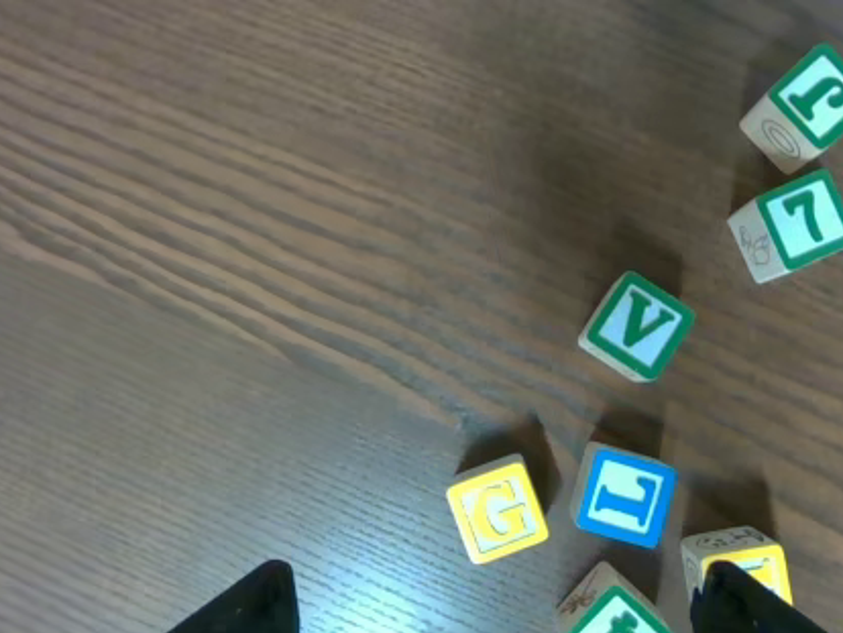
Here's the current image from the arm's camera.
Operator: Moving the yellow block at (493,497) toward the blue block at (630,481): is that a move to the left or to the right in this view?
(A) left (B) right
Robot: (B)
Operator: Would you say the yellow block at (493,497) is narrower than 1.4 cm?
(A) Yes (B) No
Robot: (B)
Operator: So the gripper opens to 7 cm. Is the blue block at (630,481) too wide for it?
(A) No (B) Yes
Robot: (A)
